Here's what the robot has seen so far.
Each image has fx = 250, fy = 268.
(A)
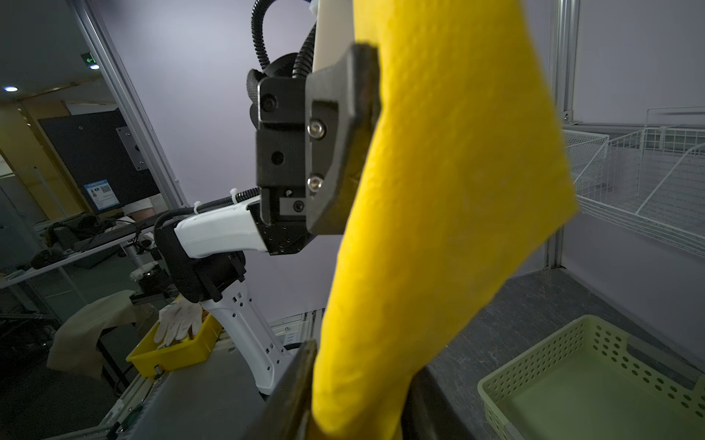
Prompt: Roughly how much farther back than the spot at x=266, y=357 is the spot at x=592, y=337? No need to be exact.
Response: About 0.07 m

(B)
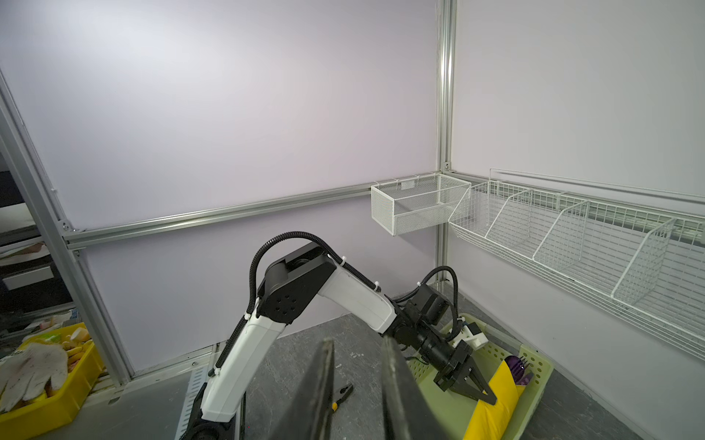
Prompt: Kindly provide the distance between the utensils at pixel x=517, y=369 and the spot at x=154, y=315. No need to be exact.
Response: About 0.89 m

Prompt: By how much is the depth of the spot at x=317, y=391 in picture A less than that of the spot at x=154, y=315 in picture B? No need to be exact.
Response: 0.59 m

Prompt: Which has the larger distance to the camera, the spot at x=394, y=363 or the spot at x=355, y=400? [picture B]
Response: The spot at x=355, y=400

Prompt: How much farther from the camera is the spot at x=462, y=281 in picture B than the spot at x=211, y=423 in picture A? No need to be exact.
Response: 0.34 m

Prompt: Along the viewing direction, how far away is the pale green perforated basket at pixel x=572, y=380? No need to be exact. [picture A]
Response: About 0.47 m

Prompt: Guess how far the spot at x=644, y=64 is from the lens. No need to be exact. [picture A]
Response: About 0.46 m

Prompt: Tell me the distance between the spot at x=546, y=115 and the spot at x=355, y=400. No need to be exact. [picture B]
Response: About 0.74 m

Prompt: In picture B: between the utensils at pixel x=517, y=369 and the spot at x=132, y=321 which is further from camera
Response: The spot at x=132, y=321

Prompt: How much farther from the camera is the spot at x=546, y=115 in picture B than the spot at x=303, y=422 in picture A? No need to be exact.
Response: 0.48 m

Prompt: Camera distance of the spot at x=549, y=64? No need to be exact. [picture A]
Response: About 0.61 m

